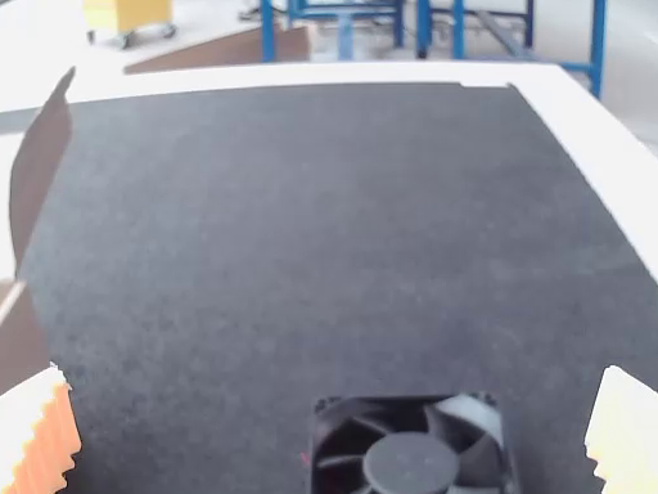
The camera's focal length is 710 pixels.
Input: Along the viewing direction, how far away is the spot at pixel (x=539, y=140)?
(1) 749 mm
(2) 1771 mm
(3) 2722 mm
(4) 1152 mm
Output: 1
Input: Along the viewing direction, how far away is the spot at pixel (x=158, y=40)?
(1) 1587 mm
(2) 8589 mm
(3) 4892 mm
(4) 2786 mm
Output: 3
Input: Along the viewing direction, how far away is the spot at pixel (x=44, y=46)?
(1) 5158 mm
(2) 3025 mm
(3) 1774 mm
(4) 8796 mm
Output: 1
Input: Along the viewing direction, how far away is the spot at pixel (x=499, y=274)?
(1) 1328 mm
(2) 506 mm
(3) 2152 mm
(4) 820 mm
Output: 2
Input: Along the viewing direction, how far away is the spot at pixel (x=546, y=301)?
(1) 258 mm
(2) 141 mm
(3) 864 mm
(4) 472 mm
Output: 4
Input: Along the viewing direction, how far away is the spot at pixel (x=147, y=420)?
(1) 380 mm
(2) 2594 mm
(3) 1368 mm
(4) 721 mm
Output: 1
